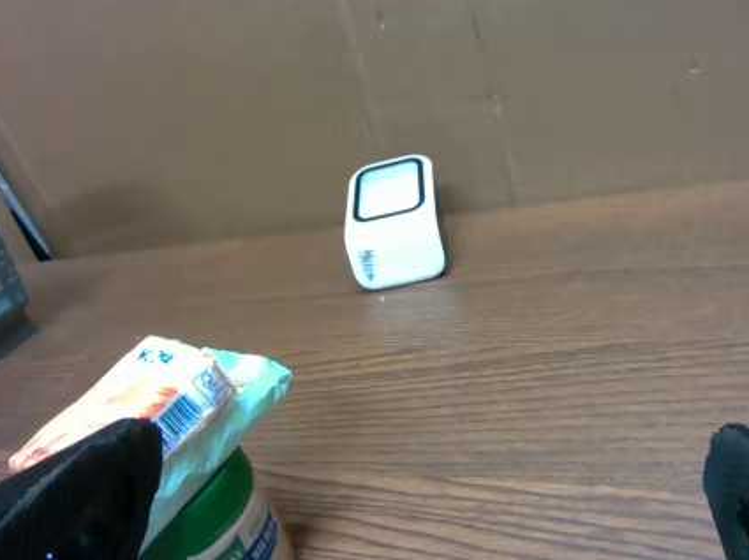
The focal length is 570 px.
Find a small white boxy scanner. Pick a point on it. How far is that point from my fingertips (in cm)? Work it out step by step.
Where the fingertips would meet: at (434, 450), depth ≈ 9.5 cm
Small white boxy scanner: at (395, 242), depth ≈ 53.0 cm
Ahead = object depth - fingertip depth = 53.0 - 9.5 = 43.5 cm
Right of the fingertips ≈ -3.7 cm
Down from the fingertips ≈ -3.4 cm
Total distance = √(ahead² + right² + down²) = √(43.5² + (-3.7)² + (-3.4)²) = 43.8 cm
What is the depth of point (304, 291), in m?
0.60
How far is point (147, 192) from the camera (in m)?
0.83
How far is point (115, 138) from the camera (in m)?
0.80
